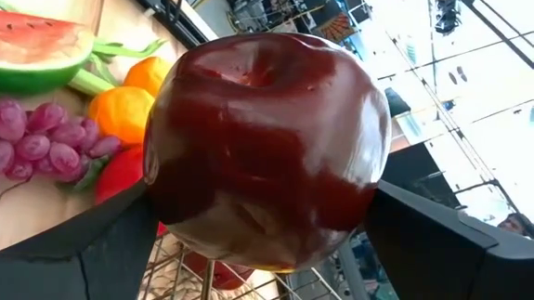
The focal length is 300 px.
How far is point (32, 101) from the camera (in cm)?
25.6
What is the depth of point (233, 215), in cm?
7.9
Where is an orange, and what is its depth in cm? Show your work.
Location: (120, 106)
Edges: (112, 135), (126, 86)
Size in pixels = √((126 − 112)² + (135 − 86)²) = 51 px
Physical size ≈ 4.8 cm
Distance = focal length × physical size ÷ size in pixels = 300 × 4.8 ÷ 51 = 28.2 cm
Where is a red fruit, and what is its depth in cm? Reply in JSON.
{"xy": [227, 281], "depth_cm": 30.2}
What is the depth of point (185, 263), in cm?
30.5
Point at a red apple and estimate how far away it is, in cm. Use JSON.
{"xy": [267, 143], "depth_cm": 6.9}
